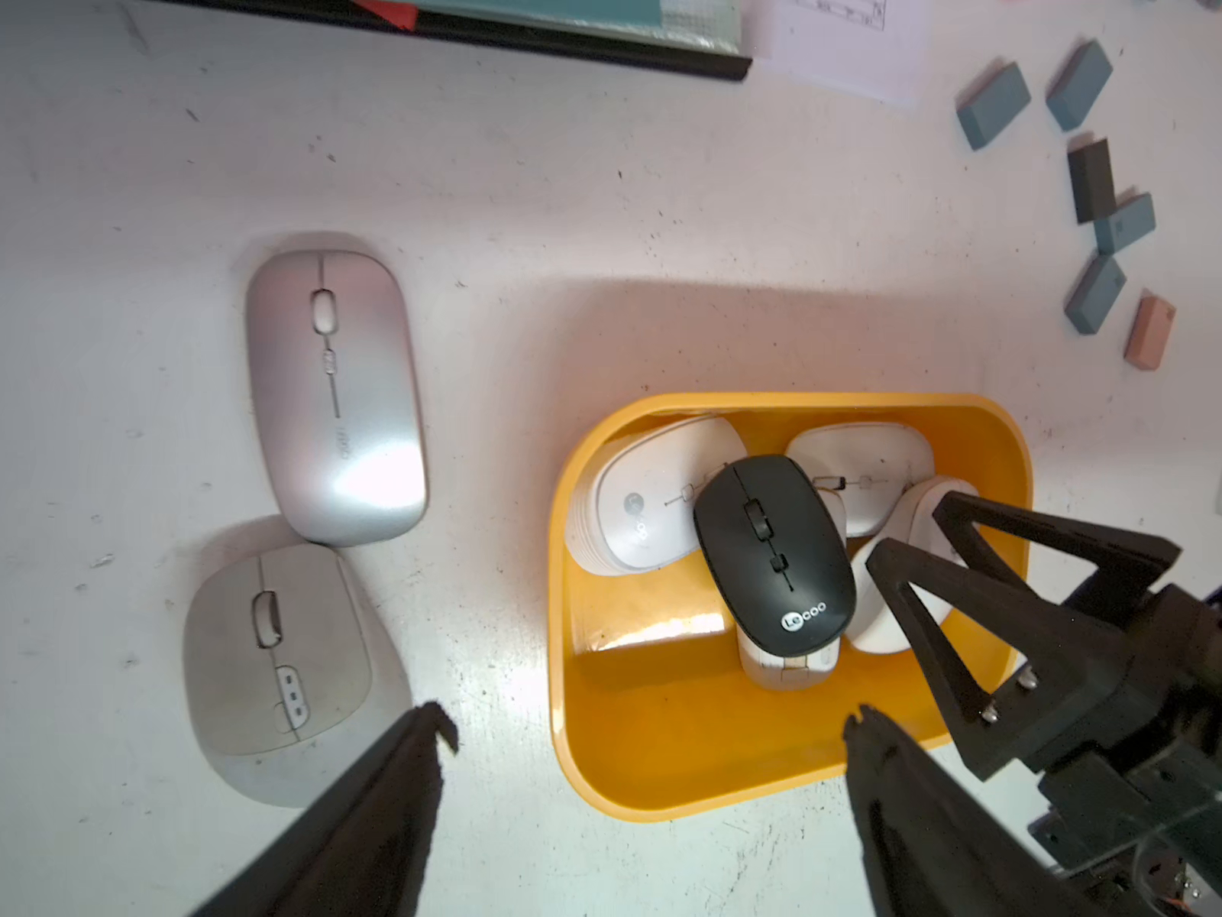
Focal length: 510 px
The black mouse at pixel (771, 539): how wide? Give it in inches. Format: JSON -> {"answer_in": 2.3}
Guess the length of the black mouse at pixel (771, 539). Give it in inches. Format: JSON -> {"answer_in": 3.4}
